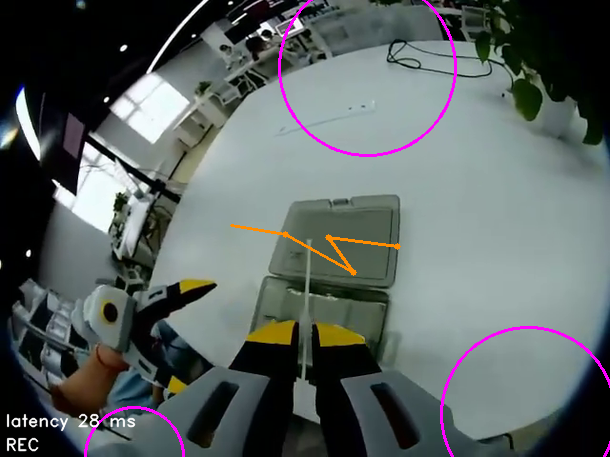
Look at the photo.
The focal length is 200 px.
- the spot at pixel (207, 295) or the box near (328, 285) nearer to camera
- It looks like the box near (328, 285) is nearer.
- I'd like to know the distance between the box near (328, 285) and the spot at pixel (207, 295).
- It comes to 28.3cm.
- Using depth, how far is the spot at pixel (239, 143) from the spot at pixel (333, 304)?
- Looks like 60.1cm.
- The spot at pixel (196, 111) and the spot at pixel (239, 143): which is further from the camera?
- The spot at pixel (196, 111), I'd say.
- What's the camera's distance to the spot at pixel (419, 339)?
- Somewhere near 17.3cm.
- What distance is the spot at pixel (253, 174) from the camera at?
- Depth: 47.1cm.
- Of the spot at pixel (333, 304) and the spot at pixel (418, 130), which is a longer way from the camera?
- The spot at pixel (418, 130) is further away.
